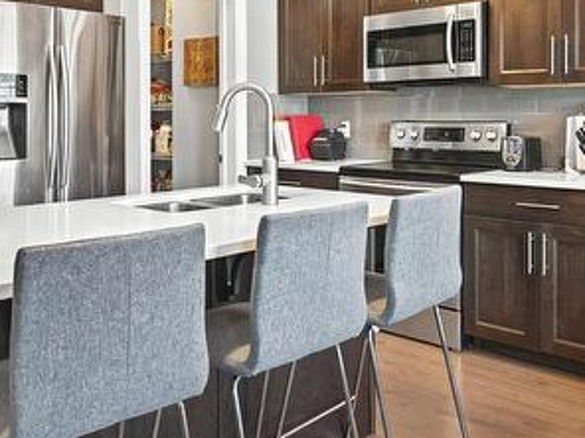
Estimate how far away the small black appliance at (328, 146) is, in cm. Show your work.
Opposite edges: (309, 145), (347, 145)
Actual size ≈ 25.7 cm
Size in pixels = 347 − 309 = 38 px
Focal length ≈ 680 px
Depth = focal length × actual size / size in pixels = 680 × 25.7 / 38 = 459.9 cm
